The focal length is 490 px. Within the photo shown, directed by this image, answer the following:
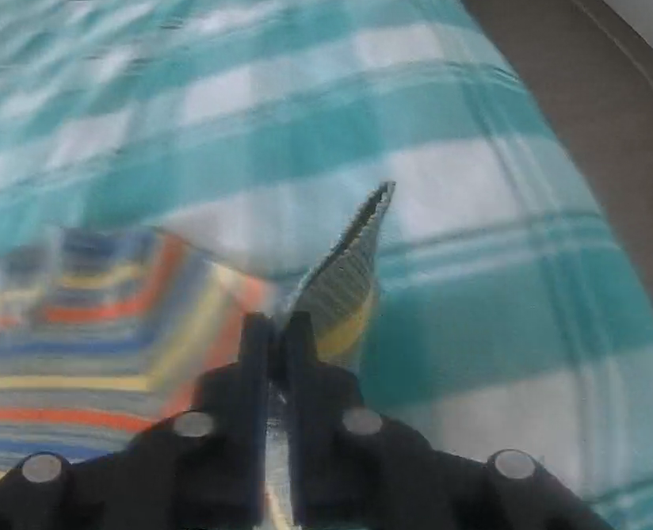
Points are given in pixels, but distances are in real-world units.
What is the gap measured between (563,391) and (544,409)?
0.047 feet

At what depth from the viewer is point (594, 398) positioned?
222 millimetres

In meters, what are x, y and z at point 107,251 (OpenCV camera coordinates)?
(-0.172, -0.008, 0.357)

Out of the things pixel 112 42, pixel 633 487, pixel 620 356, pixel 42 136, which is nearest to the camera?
pixel 633 487

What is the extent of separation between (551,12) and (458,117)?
1.07 meters

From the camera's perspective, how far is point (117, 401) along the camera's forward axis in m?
0.29

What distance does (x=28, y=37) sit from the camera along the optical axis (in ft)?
2.55

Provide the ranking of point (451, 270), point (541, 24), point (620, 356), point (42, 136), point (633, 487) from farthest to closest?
point (541, 24) → point (42, 136) → point (451, 270) → point (620, 356) → point (633, 487)

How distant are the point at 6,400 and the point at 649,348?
0.44 meters

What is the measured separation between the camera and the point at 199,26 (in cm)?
53.9

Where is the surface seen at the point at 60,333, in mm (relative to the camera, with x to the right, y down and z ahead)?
(-199, 58, 328)

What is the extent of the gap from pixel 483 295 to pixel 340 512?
213mm

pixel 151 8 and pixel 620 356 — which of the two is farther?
pixel 151 8

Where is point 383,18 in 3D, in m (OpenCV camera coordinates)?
(0.062, -0.241, 0.437)

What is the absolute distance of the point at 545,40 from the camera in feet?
3.41

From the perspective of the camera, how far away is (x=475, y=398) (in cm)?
23.9

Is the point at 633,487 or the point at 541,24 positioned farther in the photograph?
the point at 541,24

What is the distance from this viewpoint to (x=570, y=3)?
3.595 ft

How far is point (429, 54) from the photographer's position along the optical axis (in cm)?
38.7

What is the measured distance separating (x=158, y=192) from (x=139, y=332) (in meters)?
0.13

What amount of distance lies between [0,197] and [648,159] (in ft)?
3.51

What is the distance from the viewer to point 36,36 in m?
0.77
